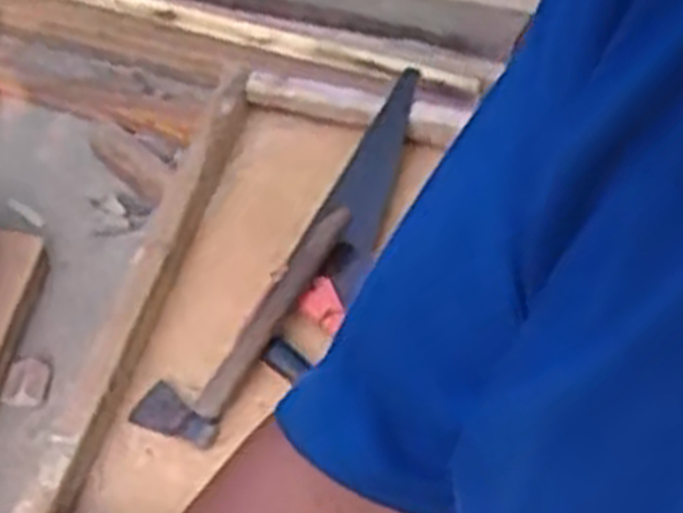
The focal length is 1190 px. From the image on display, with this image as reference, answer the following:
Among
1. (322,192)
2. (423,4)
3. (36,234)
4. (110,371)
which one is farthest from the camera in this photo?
(423,4)

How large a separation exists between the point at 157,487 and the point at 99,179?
714mm

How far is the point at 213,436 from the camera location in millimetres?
1246

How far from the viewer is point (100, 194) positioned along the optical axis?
1801 millimetres

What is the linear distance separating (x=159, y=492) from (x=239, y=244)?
0.31m

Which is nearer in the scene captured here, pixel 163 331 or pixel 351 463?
pixel 351 463

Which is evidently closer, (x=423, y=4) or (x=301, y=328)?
(x=301, y=328)

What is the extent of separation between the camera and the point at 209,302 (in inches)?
52.10

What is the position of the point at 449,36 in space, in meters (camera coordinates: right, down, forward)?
(0.160, -0.329, 1.831)

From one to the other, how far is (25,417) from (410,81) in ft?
2.22

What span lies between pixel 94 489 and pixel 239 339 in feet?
0.74

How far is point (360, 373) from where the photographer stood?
42.5 centimetres

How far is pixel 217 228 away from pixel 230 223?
18mm

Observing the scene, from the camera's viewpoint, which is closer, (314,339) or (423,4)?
(314,339)

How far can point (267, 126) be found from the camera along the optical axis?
1472mm

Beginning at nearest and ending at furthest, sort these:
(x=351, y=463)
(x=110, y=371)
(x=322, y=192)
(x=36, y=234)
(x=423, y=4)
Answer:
(x=351, y=463)
(x=110, y=371)
(x=322, y=192)
(x=36, y=234)
(x=423, y=4)

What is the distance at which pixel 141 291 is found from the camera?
4.229ft

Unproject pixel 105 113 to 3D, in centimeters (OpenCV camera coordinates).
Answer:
(-37.0, -22.4, 186.9)

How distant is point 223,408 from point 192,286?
0.478ft

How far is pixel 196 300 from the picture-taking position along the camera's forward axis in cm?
131.6

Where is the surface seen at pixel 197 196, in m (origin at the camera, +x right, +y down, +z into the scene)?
(-0.169, -0.071, 1.405)

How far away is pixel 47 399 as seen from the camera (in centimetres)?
159.4

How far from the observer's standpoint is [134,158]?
1.86m
